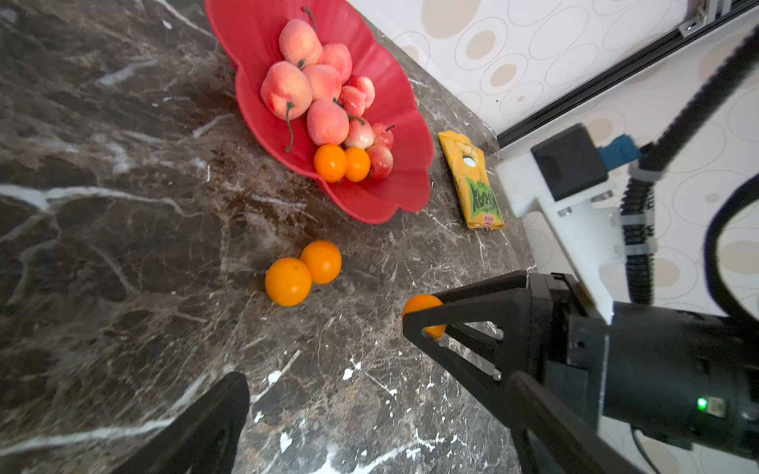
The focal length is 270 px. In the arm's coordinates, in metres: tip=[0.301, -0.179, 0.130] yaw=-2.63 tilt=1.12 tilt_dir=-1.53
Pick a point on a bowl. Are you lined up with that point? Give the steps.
Bowl: pixel (382, 205)
Spot straight below the gripper: (250, 383)
Gap right in the image ~ 0.082 m
Gap up in the image ~ 0.143 m
Image right, in the arm's axes = (cos(yaw), sin(yaw)) = (cos(-2.63), sin(-2.63)) = (-0.872, -0.490)
Image up, in the arm's axes = (-sin(yaw), cos(yaw)) = (0.490, -0.872)
Move = gap right * image right + gap up * image up = 0.082 * (-0.872, -0.490) + 0.143 * (0.490, -0.872) = (-0.001, -0.165) m
New position = tip + move = (0.301, -0.179) + (-0.001, -0.165) = (0.300, -0.344) m
Length of the move = sqrt((-0.001)**2 + (-0.165)**2) = 0.165 m
Lined up (within 0.02 m)? 0.165 >= 0.02, so no
